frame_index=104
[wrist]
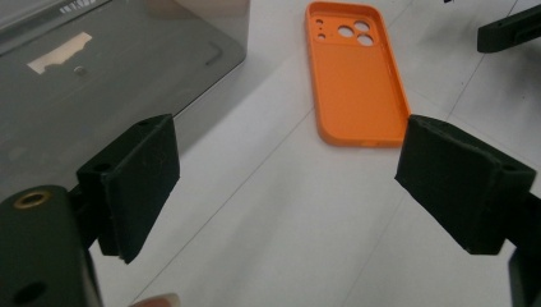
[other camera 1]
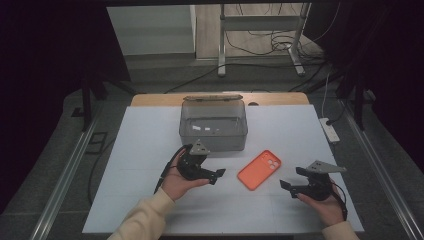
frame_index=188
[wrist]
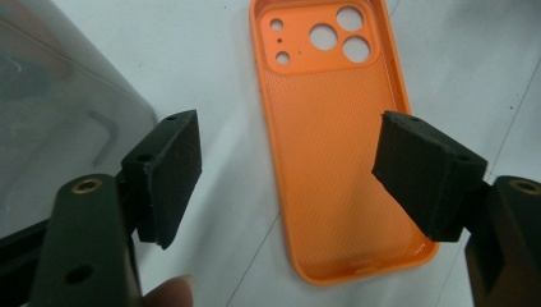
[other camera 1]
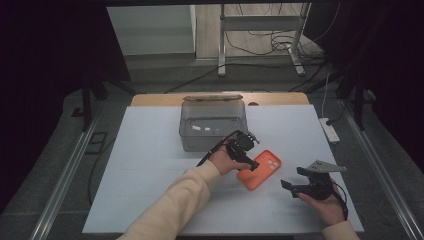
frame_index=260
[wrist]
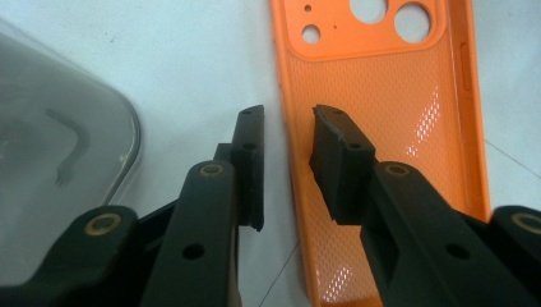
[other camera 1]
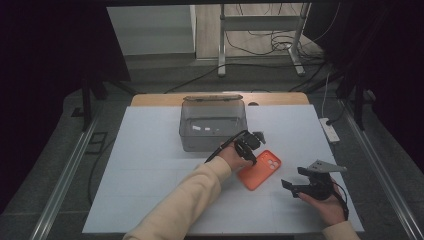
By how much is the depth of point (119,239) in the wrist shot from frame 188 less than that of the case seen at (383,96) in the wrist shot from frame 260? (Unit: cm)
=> 5.9 cm.
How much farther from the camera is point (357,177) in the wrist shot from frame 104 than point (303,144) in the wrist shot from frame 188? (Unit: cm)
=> 5.5 cm.
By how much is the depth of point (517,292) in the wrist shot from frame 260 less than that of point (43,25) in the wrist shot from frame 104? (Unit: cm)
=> 18.9 cm.
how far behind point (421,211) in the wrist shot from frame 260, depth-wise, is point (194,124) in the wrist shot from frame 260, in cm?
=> About 5.0 cm.
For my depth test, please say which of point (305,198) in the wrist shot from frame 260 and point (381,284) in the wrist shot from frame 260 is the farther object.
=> Point (305,198) in the wrist shot from frame 260.
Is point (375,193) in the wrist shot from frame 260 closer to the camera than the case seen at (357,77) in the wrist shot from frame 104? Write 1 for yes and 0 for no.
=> 1
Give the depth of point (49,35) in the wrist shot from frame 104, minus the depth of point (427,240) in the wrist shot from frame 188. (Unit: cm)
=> 8.5 cm.
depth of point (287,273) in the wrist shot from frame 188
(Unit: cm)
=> About 13.8 cm.
